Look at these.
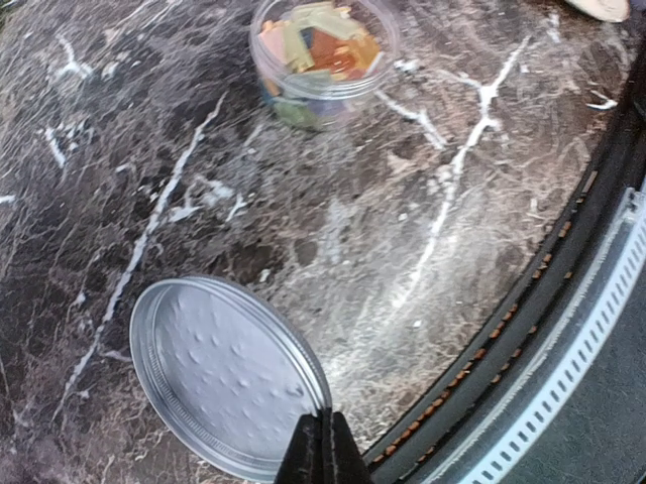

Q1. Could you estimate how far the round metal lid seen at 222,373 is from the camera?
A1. 11.6 cm

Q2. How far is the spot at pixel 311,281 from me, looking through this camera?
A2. 21.5 cm

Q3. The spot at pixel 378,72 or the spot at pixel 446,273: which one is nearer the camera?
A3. the spot at pixel 378,72

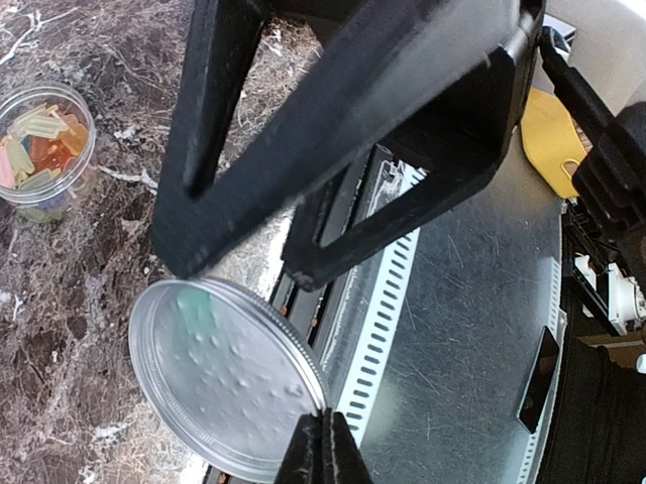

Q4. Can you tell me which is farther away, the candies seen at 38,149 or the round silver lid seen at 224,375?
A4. the candies

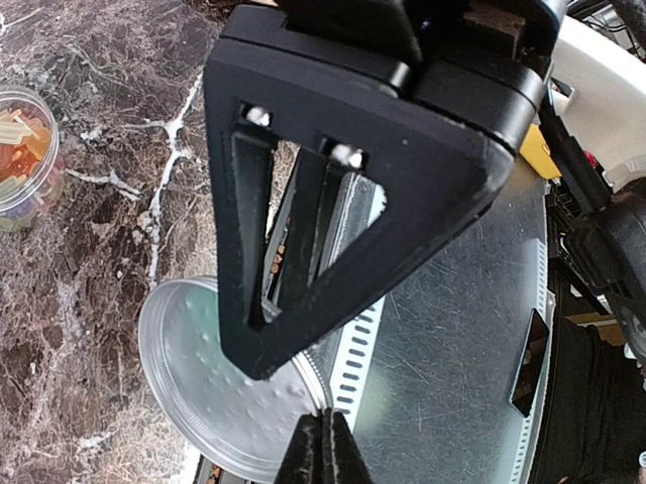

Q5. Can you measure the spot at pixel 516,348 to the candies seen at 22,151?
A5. 59.1 cm

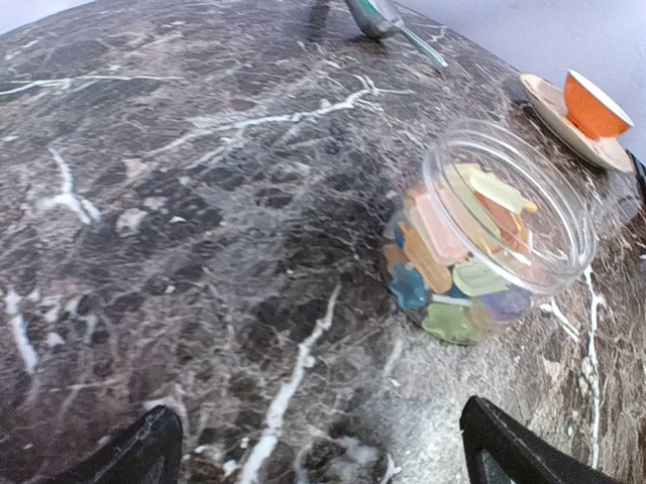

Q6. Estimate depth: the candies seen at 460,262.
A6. 11.5 cm

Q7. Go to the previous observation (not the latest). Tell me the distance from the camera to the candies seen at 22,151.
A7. 16.3 cm

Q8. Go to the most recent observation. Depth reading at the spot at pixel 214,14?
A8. 30.8 cm

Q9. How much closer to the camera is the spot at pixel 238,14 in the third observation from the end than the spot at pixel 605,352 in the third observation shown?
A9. 64.8 cm

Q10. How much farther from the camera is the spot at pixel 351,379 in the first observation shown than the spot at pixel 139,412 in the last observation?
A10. 11.5 cm

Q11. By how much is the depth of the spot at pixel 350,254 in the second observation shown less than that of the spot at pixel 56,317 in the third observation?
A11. 8.4 cm

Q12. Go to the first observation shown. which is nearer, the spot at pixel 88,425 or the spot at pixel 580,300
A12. the spot at pixel 88,425

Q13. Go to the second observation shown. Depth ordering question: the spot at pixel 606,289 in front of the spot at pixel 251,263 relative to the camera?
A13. nope

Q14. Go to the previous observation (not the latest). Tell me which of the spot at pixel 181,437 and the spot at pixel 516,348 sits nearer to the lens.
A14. the spot at pixel 181,437

